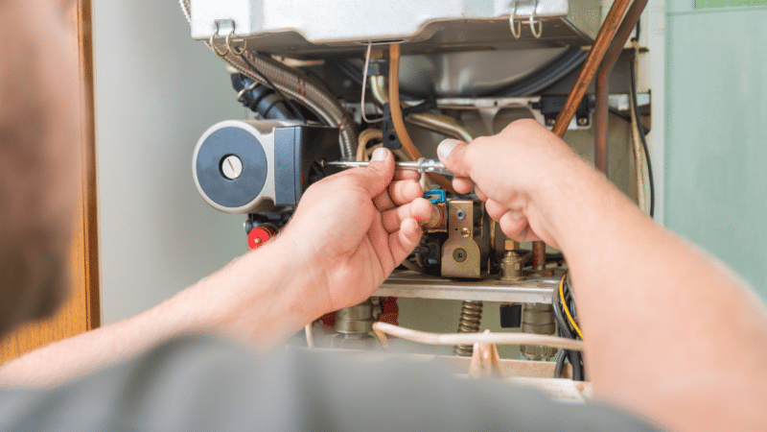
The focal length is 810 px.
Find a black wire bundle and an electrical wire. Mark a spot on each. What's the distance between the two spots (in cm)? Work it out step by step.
Black wire bundle: pixel (568, 334), depth ~ 67.9 cm
Electrical wire: pixel (642, 135), depth ~ 93.3 cm
Gap across the image ~ 24.0 cm
Depth gap = 93.3 - 67.9 = 25.4 cm
Straight-line distance = sqrt(gap across the image**2 + depth gap**2) = sqrt(24.0**2 + 25.4**2) = 34.9 cm
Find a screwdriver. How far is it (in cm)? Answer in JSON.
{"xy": [412, 165], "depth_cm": 79.3}
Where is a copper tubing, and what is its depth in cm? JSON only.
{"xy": [399, 114], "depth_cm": 84.2}
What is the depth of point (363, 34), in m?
0.751
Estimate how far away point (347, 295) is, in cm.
76.9
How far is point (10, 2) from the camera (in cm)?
49.7
